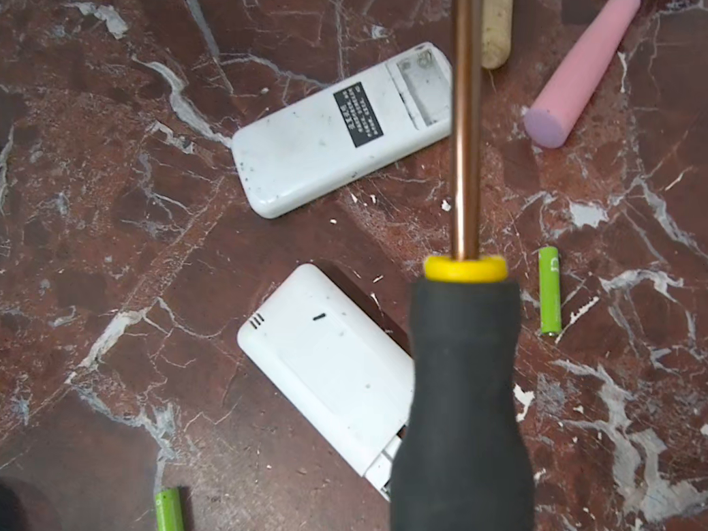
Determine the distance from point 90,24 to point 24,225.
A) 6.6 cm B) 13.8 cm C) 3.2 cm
B)
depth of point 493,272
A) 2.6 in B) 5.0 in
A)
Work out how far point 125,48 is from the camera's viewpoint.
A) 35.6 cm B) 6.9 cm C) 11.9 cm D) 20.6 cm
A)
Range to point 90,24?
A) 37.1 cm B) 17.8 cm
A)
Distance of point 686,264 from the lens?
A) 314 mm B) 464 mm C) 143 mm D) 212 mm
D)
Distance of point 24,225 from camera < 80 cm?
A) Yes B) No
A)
